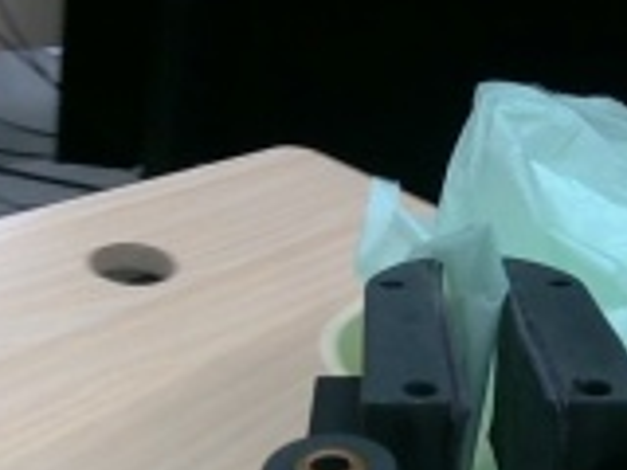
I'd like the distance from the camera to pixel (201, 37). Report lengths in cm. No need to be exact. 158 centimeters
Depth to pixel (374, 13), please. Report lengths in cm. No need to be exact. 142 centimeters
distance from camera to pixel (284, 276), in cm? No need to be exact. 53 centimeters
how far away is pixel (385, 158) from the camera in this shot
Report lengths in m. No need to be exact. 1.48 meters
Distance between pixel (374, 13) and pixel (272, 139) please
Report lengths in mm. 326 millimeters
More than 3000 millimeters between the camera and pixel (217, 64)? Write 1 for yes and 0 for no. 0
